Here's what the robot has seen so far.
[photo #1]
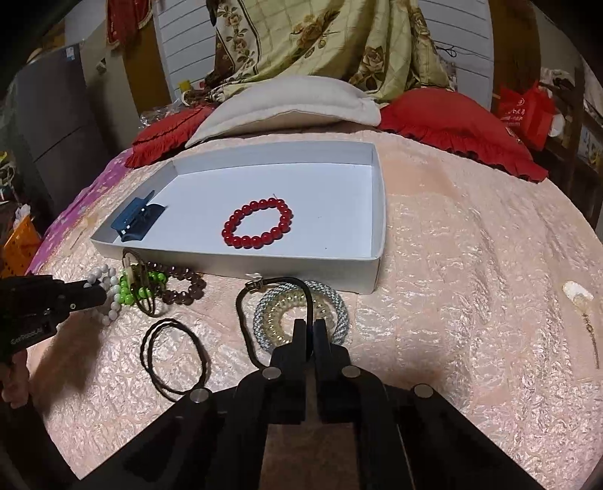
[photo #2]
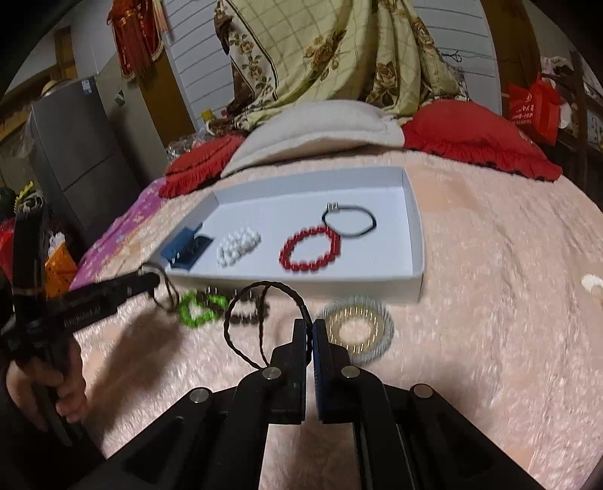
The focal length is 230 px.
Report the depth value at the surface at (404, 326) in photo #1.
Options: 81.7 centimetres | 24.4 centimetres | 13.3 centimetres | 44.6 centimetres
13.3 centimetres
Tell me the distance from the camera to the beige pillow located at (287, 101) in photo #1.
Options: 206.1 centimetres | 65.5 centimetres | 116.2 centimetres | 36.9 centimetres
36.9 centimetres
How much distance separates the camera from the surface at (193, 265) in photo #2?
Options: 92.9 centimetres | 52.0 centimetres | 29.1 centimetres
29.1 centimetres
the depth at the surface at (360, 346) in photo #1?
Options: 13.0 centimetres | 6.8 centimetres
13.0 centimetres
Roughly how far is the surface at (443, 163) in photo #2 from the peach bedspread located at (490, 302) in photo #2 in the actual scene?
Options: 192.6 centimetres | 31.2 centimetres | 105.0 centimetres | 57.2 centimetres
31.2 centimetres
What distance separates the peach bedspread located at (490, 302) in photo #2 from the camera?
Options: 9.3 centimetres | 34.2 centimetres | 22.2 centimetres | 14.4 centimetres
14.4 centimetres
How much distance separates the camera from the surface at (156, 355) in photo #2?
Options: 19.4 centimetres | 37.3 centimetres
19.4 centimetres
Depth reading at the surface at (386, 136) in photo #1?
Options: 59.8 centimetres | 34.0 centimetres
34.0 centimetres
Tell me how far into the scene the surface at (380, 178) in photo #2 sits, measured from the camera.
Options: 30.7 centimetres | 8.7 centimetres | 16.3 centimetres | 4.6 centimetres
30.7 centimetres
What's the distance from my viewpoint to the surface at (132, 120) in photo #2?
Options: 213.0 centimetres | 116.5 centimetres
116.5 centimetres
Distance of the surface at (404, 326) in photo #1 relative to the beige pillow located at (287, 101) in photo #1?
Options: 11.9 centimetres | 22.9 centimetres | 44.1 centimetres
44.1 centimetres
